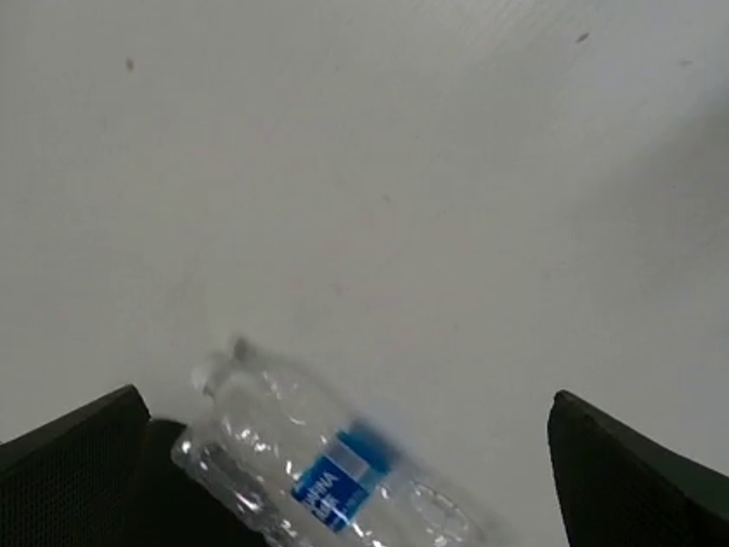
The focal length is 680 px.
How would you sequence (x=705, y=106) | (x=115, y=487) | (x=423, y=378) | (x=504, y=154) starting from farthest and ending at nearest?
(x=423, y=378) → (x=504, y=154) → (x=705, y=106) → (x=115, y=487)

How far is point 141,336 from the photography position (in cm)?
56.5

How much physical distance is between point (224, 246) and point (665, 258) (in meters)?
0.272

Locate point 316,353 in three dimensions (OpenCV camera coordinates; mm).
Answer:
(-32, 54, 453)

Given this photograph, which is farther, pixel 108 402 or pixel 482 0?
pixel 482 0

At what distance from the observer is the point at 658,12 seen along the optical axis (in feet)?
0.813

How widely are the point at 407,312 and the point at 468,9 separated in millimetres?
168

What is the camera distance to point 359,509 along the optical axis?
1.444 ft

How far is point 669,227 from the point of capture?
11.16 inches

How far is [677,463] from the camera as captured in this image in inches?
3.74

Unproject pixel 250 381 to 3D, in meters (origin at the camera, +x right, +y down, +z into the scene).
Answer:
(-0.085, 0.081, 0.504)

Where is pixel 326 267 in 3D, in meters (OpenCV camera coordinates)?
(-0.023, -0.003, 0.405)

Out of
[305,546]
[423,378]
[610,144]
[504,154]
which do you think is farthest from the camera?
[305,546]

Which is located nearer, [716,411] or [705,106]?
[705,106]

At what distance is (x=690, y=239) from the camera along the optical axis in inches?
11.06

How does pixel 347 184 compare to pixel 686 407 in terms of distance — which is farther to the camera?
pixel 347 184

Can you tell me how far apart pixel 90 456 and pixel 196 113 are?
311mm

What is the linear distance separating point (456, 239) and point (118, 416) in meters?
0.237

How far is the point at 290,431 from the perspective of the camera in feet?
1.566

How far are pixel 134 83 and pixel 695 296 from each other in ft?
1.087

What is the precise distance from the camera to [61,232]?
549 millimetres

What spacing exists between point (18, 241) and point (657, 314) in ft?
1.720

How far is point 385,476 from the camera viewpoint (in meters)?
0.456
